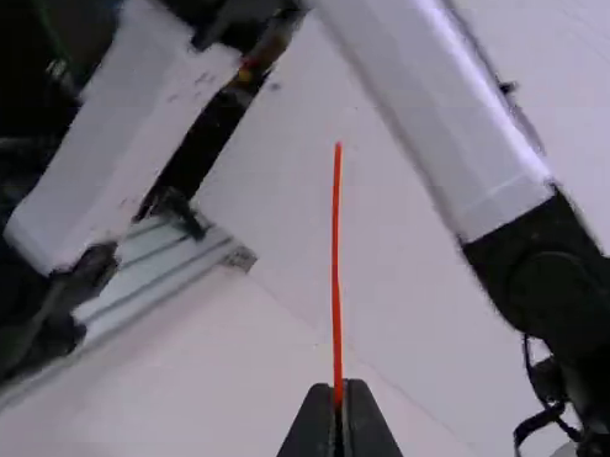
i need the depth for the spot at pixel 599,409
It's 0.211 m away.
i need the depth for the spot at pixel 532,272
It's 0.216 m away.
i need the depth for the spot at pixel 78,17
It's 0.302 m away.
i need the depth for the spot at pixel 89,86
It's 0.303 m away.
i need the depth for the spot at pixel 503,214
It's 0.220 m away.
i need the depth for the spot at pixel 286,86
It's 0.786 m away.
